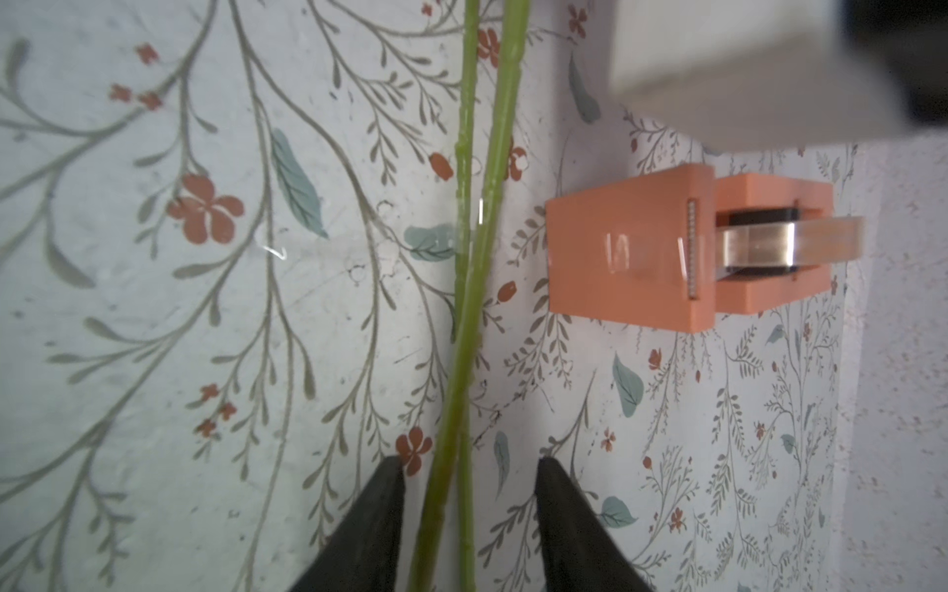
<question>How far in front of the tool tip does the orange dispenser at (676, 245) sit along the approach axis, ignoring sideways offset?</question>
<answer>2.5 centimeters</answer>
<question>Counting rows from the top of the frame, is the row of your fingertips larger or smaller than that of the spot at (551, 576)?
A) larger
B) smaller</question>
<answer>B</answer>
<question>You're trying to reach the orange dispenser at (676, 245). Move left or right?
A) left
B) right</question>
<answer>B</answer>
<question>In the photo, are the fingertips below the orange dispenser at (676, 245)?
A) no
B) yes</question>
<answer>B</answer>
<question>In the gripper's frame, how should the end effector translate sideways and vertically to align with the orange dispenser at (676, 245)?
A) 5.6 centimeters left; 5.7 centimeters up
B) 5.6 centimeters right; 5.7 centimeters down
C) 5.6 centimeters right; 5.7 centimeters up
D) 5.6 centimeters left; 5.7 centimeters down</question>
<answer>C</answer>
